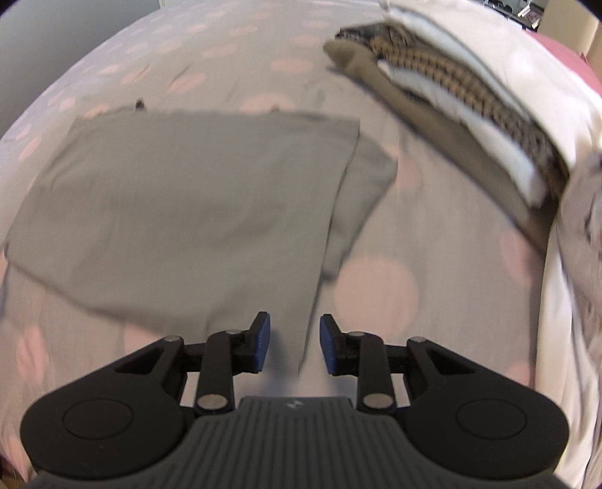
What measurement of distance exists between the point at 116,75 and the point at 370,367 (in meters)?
0.741

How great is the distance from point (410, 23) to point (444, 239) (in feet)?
0.876

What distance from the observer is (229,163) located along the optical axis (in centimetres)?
29.3

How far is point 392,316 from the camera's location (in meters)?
0.219

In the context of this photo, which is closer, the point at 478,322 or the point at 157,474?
the point at 157,474

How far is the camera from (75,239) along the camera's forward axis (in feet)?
0.810

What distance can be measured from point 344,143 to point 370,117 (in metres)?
0.087

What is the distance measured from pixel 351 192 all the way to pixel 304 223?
2.33 inches

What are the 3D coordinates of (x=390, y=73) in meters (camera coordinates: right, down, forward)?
(0.126, -0.244, 0.310)

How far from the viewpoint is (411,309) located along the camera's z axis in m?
0.221

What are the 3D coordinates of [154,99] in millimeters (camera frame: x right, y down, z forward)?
(-235, -256, 373)

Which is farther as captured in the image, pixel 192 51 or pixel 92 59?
pixel 92 59

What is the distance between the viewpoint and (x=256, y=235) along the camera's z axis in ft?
0.828

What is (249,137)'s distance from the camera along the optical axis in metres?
0.315

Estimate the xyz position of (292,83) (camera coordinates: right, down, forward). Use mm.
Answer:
(-7, -263, 380)

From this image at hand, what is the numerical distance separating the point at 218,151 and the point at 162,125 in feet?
0.381

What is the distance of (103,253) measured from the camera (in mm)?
240

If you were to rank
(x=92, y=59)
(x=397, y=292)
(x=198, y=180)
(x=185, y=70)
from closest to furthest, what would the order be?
(x=397, y=292) → (x=198, y=180) → (x=185, y=70) → (x=92, y=59)

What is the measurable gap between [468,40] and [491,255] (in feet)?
0.777

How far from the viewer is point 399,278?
9.23 inches

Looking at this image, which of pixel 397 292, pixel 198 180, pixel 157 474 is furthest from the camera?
pixel 198 180

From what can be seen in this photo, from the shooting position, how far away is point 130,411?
0.047m

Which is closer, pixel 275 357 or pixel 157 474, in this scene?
pixel 157 474
